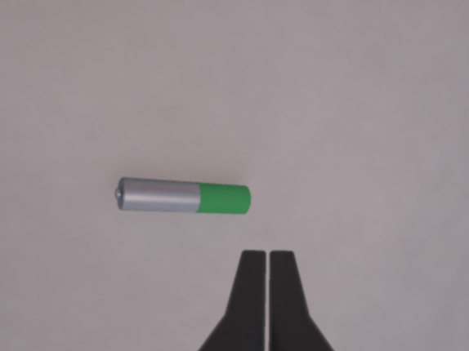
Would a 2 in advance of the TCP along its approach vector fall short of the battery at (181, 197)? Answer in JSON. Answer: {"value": false}
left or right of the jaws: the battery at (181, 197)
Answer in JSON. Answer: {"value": "left"}
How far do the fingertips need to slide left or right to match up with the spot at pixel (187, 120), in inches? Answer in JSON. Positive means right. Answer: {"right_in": -1.0}
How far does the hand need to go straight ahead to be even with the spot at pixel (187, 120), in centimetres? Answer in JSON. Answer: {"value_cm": 3.7}
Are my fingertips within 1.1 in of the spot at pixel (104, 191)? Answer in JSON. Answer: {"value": false}
